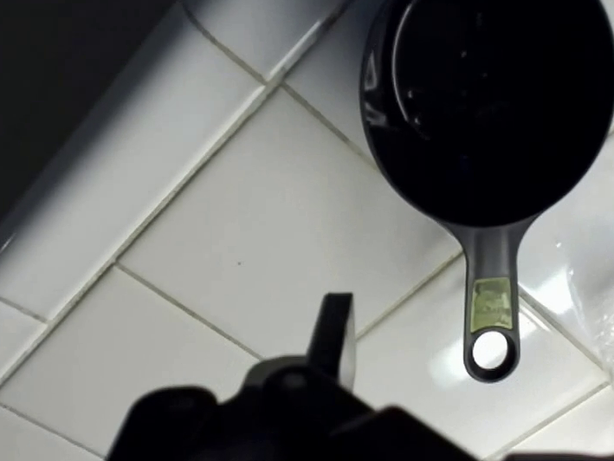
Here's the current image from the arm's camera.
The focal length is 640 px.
Question: What is the depth value of point (78, 61) in millimeters? Roughly is fine. Don't use digits.
Answer: one thousand two hundred twenty-three millimetres

Question: between point (46, 79) and point (170, 212) which is further from camera
Answer: point (46, 79)

Question: Roughly how far is point (263, 248) from point (354, 230) in the actual scene in millimeters? Roughly is fine. Don't use digits.
Answer: forty millimetres

